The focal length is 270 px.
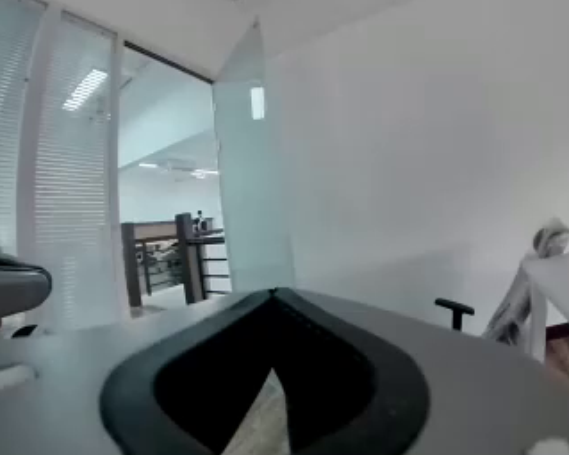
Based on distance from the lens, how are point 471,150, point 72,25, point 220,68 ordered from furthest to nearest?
1. point 220,68
2. point 471,150
3. point 72,25

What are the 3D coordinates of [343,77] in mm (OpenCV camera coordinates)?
(420, -1018, 1642)

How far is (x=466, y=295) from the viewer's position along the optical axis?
1470mm

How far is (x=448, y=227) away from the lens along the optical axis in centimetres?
147.6

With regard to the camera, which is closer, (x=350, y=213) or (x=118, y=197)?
(x=118, y=197)

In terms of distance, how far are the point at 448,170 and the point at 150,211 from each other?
1.722 m

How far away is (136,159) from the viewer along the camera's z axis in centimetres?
133.0

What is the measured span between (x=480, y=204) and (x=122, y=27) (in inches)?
92.02

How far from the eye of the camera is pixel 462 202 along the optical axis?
4.644 ft

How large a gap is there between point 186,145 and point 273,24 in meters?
1.437

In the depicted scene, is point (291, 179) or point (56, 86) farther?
point (291, 179)

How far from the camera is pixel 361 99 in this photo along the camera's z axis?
160.8 cm

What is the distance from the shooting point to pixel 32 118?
81.9cm

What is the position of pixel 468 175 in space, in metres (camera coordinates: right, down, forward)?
(1.068, -0.251, 1.378)

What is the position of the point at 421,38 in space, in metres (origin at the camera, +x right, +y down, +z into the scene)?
(0.916, -1.169, 1.345)

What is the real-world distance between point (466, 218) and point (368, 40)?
1.331m

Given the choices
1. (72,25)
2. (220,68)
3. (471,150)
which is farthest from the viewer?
(220,68)

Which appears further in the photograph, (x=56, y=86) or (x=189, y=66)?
(x=189, y=66)

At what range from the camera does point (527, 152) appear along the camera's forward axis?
119.3 cm

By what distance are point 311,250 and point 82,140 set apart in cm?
153.4

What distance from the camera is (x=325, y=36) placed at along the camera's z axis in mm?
1651

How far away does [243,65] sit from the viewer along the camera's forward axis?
4.599 feet

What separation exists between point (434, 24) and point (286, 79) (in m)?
1.143
